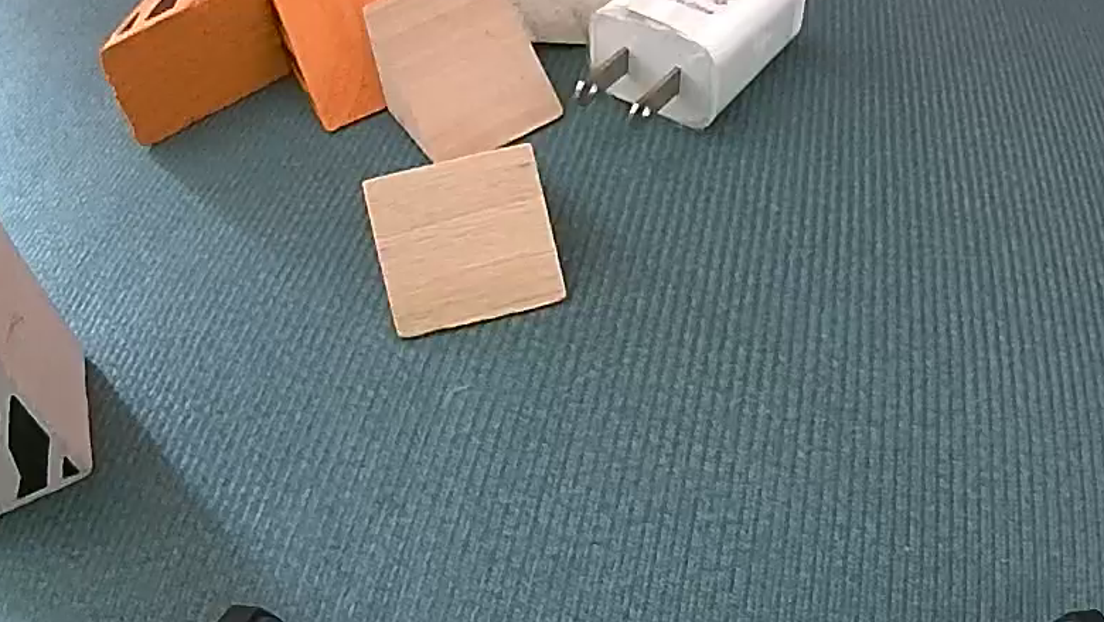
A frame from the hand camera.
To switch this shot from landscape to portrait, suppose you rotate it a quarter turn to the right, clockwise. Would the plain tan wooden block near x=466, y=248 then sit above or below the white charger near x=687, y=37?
Above.
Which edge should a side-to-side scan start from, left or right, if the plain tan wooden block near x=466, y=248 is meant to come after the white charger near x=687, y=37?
Right.
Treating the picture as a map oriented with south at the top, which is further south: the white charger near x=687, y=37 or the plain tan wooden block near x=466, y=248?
The white charger.
